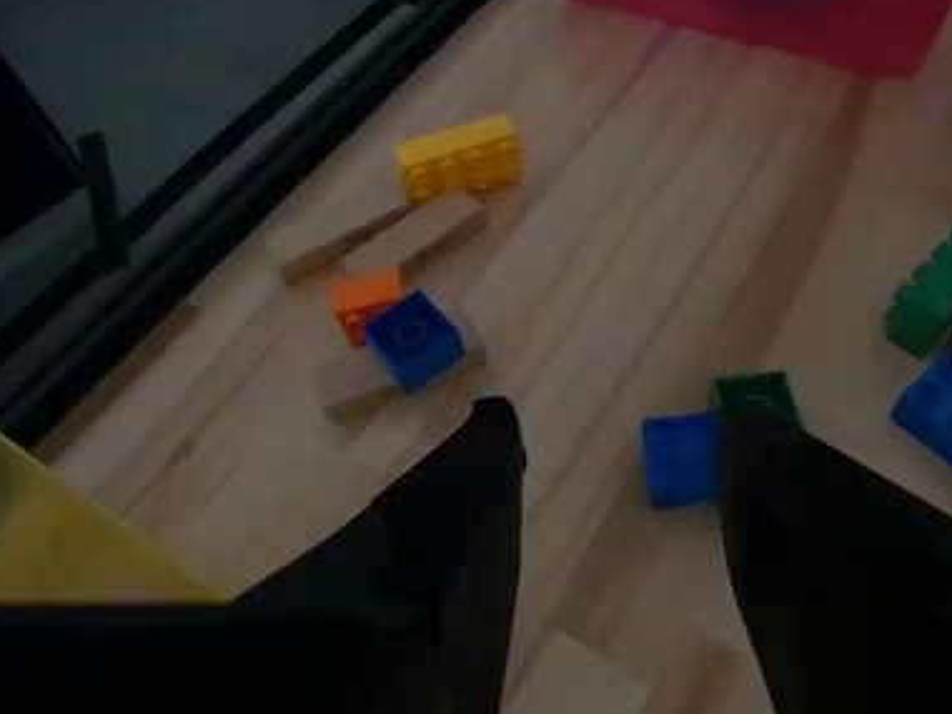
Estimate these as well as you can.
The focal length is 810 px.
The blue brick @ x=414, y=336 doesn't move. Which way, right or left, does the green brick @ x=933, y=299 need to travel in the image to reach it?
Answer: left
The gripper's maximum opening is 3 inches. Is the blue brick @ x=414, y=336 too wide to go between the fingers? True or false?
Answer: false
